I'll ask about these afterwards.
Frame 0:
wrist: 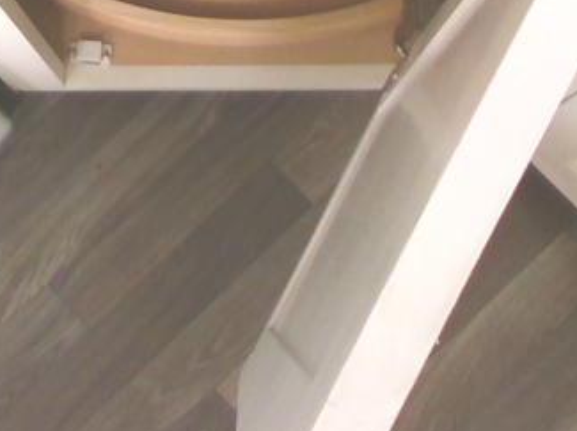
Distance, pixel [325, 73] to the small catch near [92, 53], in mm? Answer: Around 217 millimeters.
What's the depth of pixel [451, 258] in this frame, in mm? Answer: Around 302 millimeters.
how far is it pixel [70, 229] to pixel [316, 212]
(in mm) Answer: Around 251 millimeters.
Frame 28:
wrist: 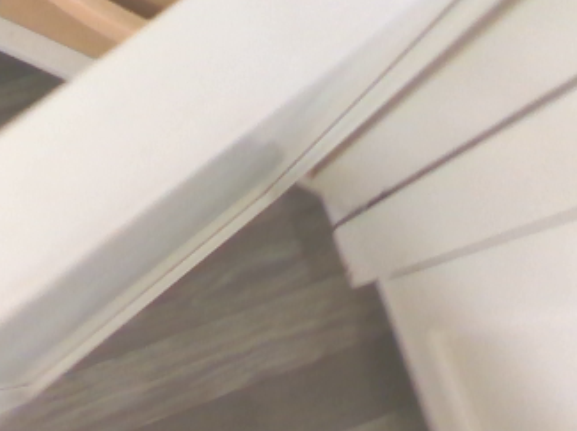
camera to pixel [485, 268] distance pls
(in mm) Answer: Around 687 millimeters.
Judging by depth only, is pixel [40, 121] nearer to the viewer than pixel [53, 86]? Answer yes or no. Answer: Yes.
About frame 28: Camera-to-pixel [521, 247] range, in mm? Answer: Around 627 millimeters.
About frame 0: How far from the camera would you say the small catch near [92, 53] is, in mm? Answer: Around 981 millimeters.
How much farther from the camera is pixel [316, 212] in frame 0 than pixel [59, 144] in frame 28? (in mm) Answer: 954 millimeters.
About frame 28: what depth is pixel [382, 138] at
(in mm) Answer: Around 753 millimeters.
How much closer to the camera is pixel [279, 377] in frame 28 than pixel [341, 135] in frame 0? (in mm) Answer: 173 millimeters.
